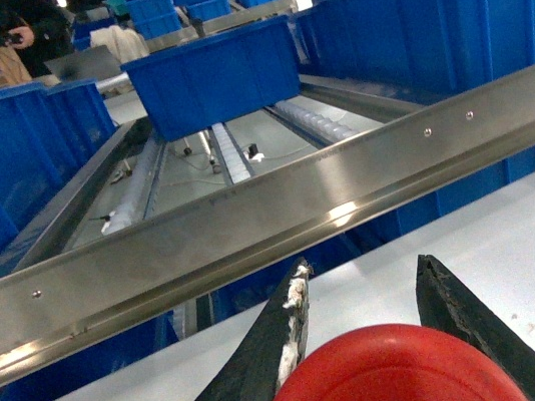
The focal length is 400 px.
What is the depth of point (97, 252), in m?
0.36
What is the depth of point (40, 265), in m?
0.35
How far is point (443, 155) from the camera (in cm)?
46.2
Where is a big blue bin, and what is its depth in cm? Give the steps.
Position in the image: (203, 82)
Edges: (144, 104), (293, 50)
Size in pixels = sqrt((293 - 144)**2 + (104 - 50)**2) = 158 px
Actual size ~ 32.1 cm
Depth = focal length * actual size / size in pixels = 400 * 32.1 / 158 = 81.3 cm
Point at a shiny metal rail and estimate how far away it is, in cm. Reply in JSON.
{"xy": [72, 301], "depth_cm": 36.6}
